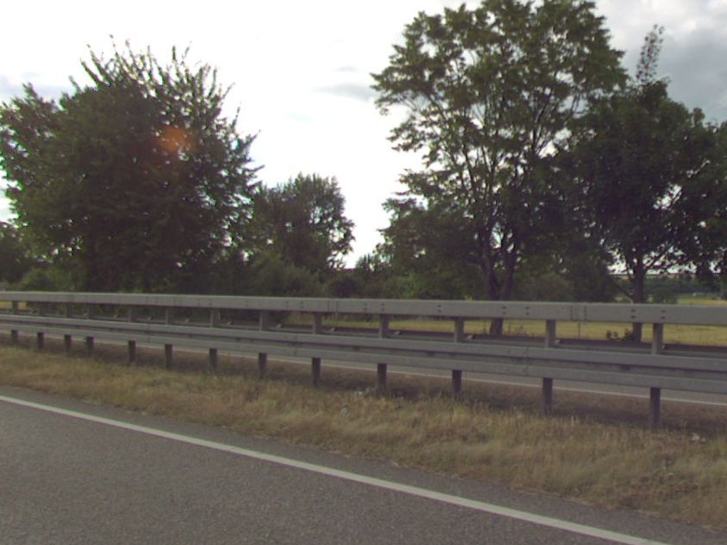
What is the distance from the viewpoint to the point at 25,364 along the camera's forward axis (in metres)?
15.0

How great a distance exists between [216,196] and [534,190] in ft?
58.1

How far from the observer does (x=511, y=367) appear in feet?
30.1

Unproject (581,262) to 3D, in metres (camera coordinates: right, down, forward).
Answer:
(6.10, -0.28, 23.36)

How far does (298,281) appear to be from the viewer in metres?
53.2

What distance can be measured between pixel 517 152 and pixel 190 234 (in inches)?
669

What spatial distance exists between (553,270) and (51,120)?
28404 mm

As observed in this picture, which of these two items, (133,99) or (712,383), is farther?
(133,99)

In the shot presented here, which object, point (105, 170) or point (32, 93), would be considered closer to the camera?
point (105, 170)

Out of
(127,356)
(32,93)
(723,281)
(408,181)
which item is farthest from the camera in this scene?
(32,93)

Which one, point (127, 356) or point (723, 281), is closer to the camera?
point (127, 356)

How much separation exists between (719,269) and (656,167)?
10.0ft

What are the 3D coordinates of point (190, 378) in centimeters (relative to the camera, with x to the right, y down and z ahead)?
(-239, 146, 1239)

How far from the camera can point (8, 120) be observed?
44337 mm

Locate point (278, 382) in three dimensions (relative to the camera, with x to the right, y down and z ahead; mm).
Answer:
(-1178, 1532, 12482)

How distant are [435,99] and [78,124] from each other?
1980 centimetres

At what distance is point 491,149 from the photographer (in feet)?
75.5

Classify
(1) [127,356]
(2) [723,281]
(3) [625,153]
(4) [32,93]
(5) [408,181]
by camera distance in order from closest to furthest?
(1) [127,356], (3) [625,153], (2) [723,281], (5) [408,181], (4) [32,93]

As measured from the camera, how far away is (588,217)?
22.2m

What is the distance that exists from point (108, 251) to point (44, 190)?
429cm

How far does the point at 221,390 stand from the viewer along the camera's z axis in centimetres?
1122

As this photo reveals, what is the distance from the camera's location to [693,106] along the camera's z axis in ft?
68.8

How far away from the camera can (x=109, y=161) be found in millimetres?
35416
